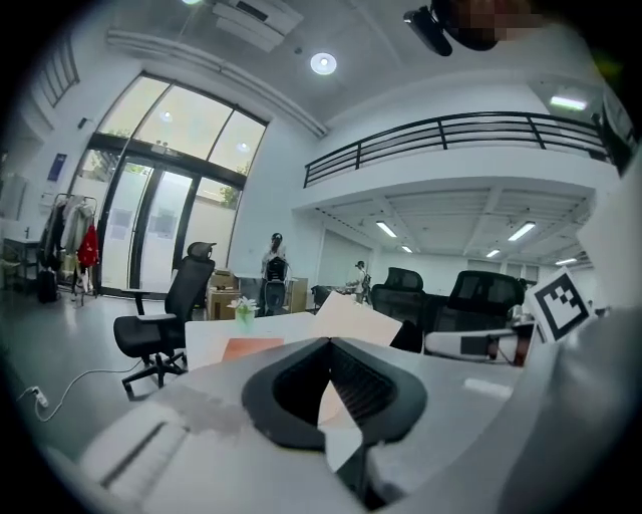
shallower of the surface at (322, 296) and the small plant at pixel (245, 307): The small plant at pixel (245, 307)
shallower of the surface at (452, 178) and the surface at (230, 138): The surface at (452, 178)
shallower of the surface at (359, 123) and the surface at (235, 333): The surface at (235, 333)
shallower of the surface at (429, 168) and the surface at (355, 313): The surface at (355, 313)
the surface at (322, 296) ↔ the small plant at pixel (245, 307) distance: 3.3 meters
